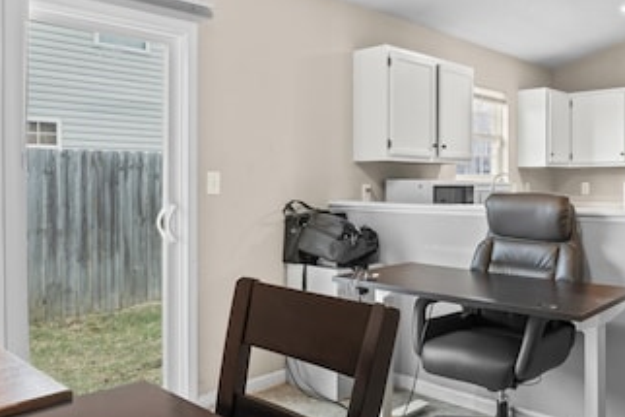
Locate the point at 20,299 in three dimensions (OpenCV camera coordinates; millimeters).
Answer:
(-1167, 364, 2649)

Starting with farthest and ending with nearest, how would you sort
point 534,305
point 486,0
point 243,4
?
point 486,0 > point 243,4 > point 534,305

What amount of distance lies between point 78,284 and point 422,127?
90.9 inches

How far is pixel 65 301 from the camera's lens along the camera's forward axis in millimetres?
2996

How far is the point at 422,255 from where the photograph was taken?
332 cm

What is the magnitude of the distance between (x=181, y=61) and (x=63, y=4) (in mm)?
605

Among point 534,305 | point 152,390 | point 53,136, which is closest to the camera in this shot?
point 152,390

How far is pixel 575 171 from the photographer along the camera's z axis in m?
6.10

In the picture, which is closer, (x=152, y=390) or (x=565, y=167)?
(x=152, y=390)

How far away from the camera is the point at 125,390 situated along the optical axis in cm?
124

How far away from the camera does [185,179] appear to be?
3.22 m

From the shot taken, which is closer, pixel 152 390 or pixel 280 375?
pixel 152 390

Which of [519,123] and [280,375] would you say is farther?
[519,123]

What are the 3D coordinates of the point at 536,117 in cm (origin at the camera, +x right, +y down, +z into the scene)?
(222, -90, 559)

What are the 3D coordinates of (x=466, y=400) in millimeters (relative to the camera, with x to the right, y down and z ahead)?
(827, 1012, 3123)

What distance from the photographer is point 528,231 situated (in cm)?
261

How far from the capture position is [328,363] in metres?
1.03

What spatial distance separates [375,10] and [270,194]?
5.31 feet

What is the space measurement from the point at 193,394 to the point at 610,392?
2.07 metres

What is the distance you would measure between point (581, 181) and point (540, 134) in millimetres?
926

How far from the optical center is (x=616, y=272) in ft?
8.29

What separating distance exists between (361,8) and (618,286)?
101 inches

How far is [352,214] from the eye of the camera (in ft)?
12.2
